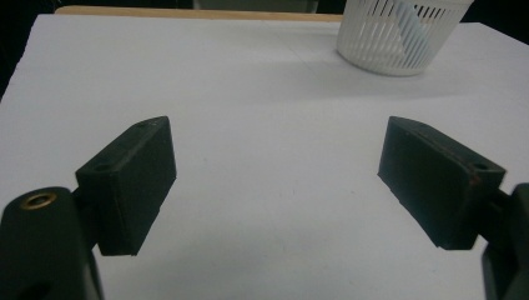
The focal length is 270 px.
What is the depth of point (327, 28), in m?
0.436
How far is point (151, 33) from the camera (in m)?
0.321
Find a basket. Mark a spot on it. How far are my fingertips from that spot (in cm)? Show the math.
Where the fingertips would meet: pixel (276, 138), depth ≈ 10.8 cm
Basket: pixel (398, 38), depth ≈ 29.8 cm
Forward = object depth - fingertip depth = 29.8 - 10.8 = 19.0 cm
Right of the fingertips ≈ 14.3 cm
Down from the fingertips ≈ -12.0 cm
Straight-line distance = √(forward² + right² + down²) = √(19.0² + 14.3² + (-12.0)²) = 26.6 cm
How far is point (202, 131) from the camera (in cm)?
20.6
